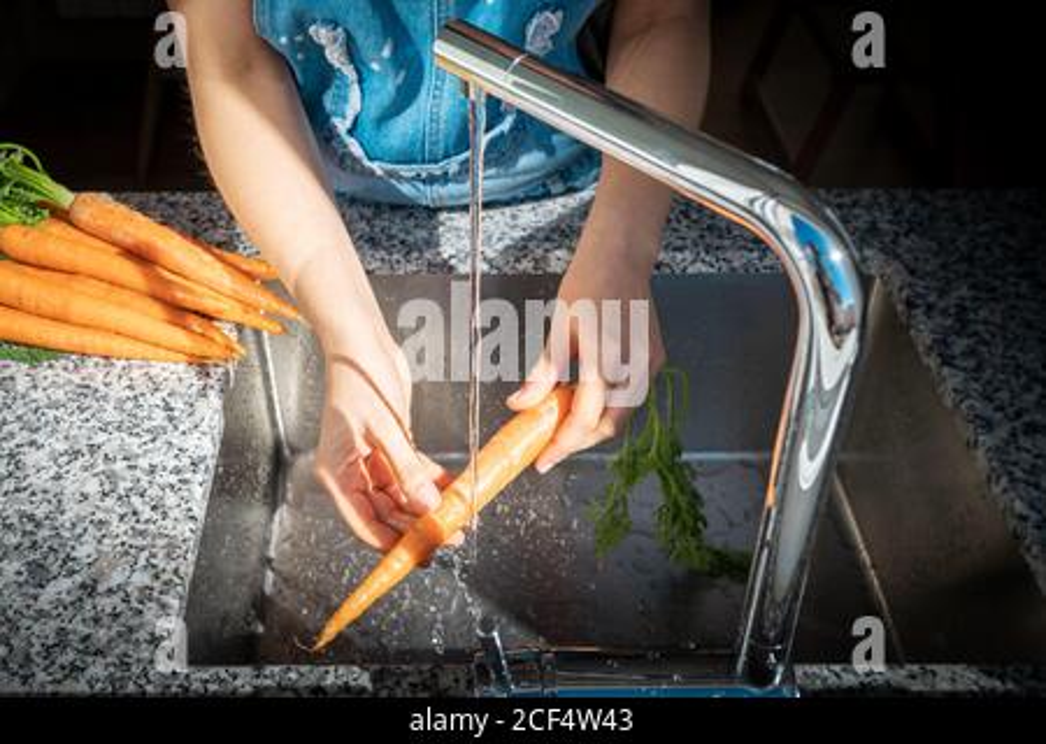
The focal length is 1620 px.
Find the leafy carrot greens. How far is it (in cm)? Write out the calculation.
Location: (670, 480)
Edge pixels: (654, 380), (679, 563)
Span in pixels = √((679 − 654)² + (563 − 380)²) = 185 px
Real span ≈ 11.4 cm
Depth = focal length × real span / span in pixels = 1620 × 11.4 / 185 = 99.8 cm
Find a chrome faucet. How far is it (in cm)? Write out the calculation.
Location: (812, 296)
Edge pixels: (473, 26), (789, 677)
Span in pixels = √((789 − 473)² + (677 − 26)²) = 724 px
Real span ≈ 30.6 cm
Depth = focal length × real span / span in pixels = 1620 × 30.6 / 724 = 68.5 cm
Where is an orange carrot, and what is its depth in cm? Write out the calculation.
Location: (456, 505)
Edge pixels: (314, 647), (572, 391)
Span in pixels = √((572 − 314)² + (647 − 391)²) = 363 px
Real span ≈ 21.8 cm
Depth = focal length × real span / span in pixels = 1620 × 21.8 / 363 = 97.3 cm
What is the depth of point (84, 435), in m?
0.912
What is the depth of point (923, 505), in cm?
97.5
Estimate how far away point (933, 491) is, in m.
0.963
